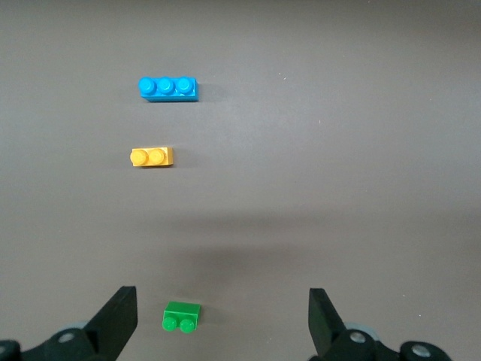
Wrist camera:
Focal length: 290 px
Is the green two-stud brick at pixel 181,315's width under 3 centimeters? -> no
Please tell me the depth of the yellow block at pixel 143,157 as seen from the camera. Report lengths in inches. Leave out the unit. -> 19.4
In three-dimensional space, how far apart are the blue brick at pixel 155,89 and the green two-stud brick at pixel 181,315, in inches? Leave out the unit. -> 15.9
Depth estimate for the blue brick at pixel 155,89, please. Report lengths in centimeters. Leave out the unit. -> 49.6
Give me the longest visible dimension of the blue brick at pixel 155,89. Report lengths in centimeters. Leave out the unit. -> 9.6
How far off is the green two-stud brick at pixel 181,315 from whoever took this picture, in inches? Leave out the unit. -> 20.9
